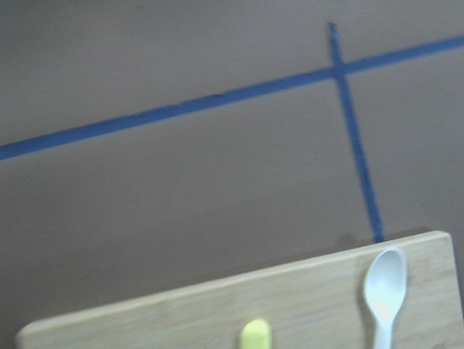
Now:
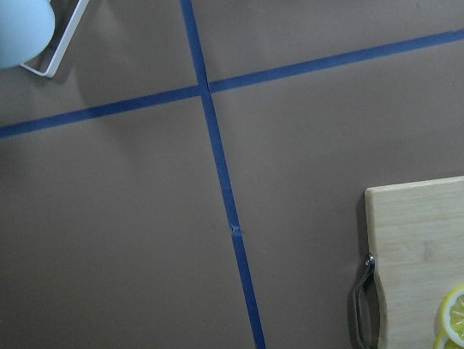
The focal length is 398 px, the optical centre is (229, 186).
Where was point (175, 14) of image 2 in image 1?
out of view
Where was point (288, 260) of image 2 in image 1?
out of view
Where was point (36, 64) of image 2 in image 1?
out of view
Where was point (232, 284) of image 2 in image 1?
out of view
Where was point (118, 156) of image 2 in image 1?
out of view
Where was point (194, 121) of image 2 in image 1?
out of view
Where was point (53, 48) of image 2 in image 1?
out of view
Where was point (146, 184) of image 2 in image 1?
out of view
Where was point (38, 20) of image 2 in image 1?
out of view
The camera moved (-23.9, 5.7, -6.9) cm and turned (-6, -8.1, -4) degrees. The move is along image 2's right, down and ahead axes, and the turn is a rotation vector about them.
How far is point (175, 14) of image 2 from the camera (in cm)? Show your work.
Match in image 1: out of view, so can't triangulate
Depth ≈ 36.0 cm
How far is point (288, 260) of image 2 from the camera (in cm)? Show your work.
Match in image 1: out of view, so can't triangulate
Depth ≈ 38.3 cm
